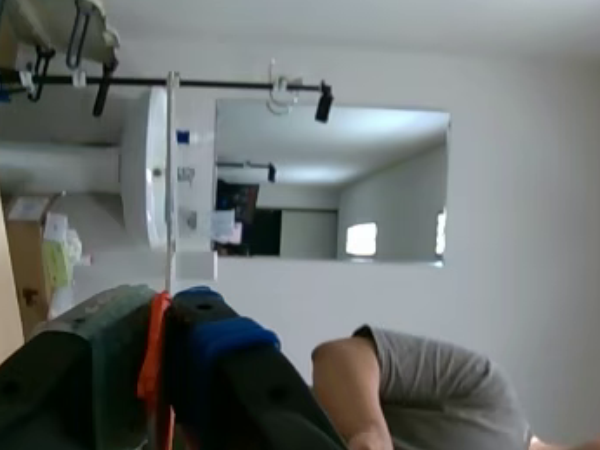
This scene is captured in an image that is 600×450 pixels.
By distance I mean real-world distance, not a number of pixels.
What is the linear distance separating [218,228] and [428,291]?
32.32 inches

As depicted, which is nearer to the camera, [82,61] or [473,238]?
[82,61]

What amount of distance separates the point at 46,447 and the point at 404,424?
3.556 feet

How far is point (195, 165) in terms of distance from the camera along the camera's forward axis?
2.492 m

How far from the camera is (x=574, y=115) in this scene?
2654mm

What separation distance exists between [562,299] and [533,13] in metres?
1.050

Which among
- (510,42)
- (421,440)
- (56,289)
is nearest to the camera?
(421,440)

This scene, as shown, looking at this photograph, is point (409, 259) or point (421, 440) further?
point (409, 259)

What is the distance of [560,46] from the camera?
250.6 centimetres

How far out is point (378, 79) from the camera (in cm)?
258.6

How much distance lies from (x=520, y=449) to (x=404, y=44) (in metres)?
1.709

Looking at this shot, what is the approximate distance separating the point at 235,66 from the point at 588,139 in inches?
52.31

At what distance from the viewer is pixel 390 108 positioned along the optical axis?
8.486 ft

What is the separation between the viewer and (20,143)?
2252 millimetres

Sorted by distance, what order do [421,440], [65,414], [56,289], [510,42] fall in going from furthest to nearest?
1. [510,42]
2. [56,289]
3. [421,440]
4. [65,414]

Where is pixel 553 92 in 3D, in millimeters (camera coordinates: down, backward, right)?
(-478, -2647, 922)

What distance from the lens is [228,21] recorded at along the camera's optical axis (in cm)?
233.7

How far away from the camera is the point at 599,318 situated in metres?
2.646

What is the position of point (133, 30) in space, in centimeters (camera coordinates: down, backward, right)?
(-68.0, -240.0, -58.7)

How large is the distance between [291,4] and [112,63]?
604 mm

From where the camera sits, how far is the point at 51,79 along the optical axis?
177.6 centimetres

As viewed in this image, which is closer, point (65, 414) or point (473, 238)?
point (65, 414)

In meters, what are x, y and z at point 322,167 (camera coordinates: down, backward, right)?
(-0.217, -2.691, 0.081)
